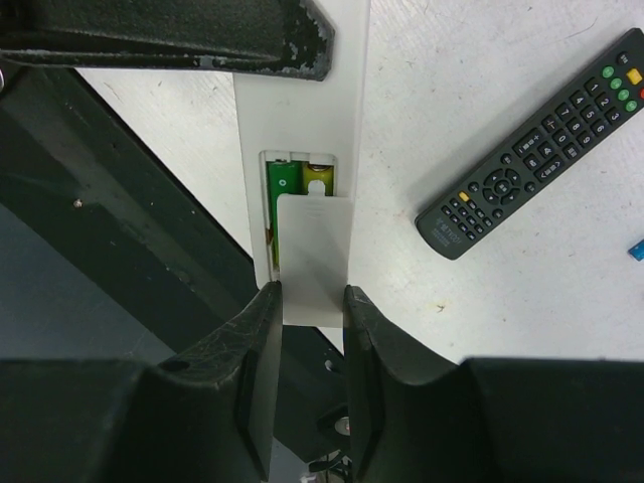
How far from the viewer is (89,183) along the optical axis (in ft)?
1.055

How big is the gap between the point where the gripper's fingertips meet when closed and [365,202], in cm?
17.9

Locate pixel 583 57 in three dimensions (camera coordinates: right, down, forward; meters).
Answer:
(0.176, -0.122, 0.261)

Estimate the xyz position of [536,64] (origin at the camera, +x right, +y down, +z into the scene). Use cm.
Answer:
(14.6, -11.8, 26.5)

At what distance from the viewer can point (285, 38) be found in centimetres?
9.2

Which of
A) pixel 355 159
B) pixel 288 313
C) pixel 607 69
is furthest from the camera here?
pixel 607 69

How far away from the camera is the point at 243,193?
0.319 metres

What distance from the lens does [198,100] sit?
0.942 feet

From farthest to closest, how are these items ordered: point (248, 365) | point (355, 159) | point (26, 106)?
1. point (26, 106)
2. point (355, 159)
3. point (248, 365)

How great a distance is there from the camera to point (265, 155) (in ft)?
0.386

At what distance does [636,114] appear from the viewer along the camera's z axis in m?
0.276

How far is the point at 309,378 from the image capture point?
16.18 inches

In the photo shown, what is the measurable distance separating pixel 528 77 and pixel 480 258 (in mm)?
143

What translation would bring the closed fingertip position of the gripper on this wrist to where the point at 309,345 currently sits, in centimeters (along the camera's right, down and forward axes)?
(-0.7, 8.5, 24.2)

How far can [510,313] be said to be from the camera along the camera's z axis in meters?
0.360

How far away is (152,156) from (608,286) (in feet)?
1.308

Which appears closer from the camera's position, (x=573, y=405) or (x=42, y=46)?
(x=573, y=405)

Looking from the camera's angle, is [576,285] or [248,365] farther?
[576,285]

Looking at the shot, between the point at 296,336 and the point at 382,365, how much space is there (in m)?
0.325

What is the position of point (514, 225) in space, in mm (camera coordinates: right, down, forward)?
(158, -11, 320)

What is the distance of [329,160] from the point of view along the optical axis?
0.383 ft

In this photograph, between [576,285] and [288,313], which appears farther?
[576,285]

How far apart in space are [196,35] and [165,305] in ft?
1.069

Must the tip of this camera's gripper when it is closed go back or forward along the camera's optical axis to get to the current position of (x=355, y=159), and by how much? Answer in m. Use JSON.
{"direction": "back", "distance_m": 0.033}

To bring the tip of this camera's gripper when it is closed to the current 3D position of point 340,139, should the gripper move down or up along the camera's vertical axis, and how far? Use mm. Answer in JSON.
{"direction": "up", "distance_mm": 47}

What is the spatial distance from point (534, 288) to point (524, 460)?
0.363m

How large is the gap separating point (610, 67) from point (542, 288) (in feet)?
0.592
